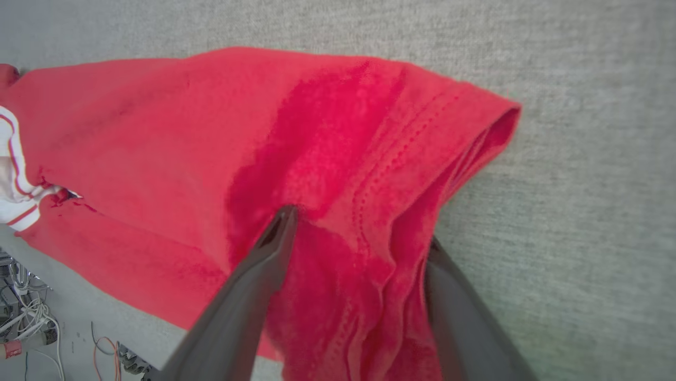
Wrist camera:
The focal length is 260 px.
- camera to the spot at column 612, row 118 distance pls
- From the viewpoint of this photo, the spot at column 612, row 118 is 7.0cm away.
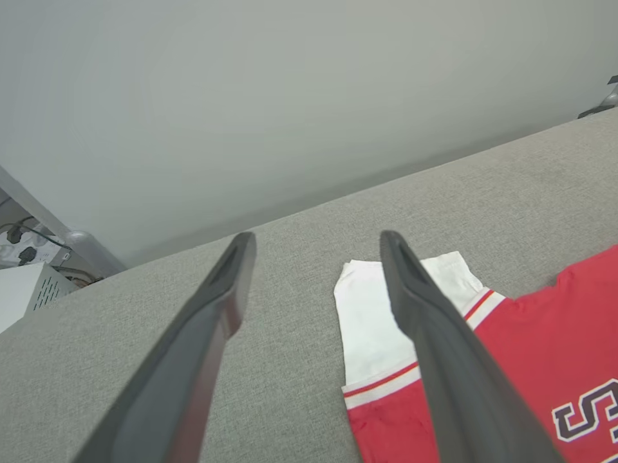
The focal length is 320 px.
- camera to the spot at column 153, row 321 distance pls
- From the viewpoint of this photo, the spot at column 153, row 321 is 31.7cm away.
